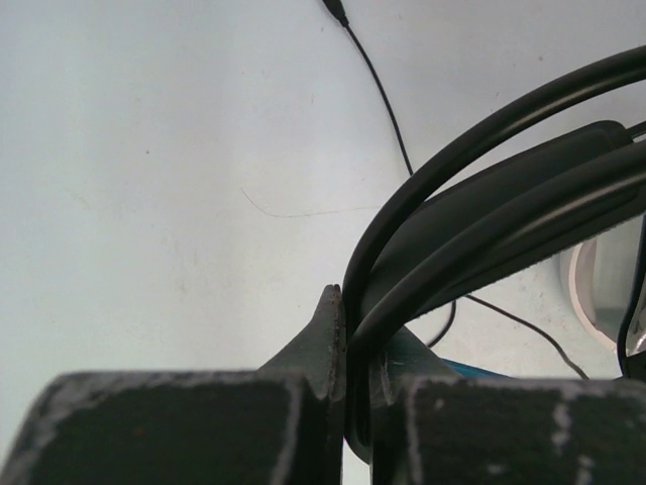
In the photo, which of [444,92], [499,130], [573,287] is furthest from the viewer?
[444,92]

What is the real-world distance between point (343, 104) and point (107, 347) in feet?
1.047

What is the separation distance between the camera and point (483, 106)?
410mm

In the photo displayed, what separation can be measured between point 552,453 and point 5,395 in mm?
521

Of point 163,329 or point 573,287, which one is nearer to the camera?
point 573,287

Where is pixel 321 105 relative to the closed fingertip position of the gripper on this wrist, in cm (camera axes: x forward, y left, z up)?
(26.6, 1.3, 14.8)

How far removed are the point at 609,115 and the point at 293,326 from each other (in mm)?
379

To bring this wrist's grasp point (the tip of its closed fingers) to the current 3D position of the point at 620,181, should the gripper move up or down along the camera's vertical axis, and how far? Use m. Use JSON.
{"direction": "up", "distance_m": 0.027}

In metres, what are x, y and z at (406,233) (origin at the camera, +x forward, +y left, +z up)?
(0.102, -0.020, 0.002)

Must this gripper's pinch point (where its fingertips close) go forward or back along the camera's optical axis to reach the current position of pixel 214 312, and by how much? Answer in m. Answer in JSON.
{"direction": "forward", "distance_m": 0.274}

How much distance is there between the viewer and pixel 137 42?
0.419 m

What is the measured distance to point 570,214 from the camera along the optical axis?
0.066m

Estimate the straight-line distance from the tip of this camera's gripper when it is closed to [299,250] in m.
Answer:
0.273

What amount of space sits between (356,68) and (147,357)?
338 mm

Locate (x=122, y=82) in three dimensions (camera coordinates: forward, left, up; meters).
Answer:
(0.420, 0.184, 0.148)

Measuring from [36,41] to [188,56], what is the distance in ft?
0.444

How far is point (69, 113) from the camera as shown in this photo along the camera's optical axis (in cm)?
42.2

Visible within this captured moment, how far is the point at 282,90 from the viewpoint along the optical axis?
416 mm

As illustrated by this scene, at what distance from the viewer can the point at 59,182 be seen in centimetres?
42.4

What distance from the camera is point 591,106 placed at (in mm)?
406

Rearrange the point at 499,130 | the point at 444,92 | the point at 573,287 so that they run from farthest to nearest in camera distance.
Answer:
the point at 444,92 → the point at 573,287 → the point at 499,130

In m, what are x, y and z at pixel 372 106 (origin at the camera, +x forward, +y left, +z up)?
(0.414, -0.049, 0.130)

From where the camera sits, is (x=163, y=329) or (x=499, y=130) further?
(x=163, y=329)

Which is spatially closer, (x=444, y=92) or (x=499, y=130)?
(x=499, y=130)

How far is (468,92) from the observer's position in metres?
0.411

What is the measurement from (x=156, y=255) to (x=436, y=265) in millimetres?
386

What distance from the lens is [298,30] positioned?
41.4 cm
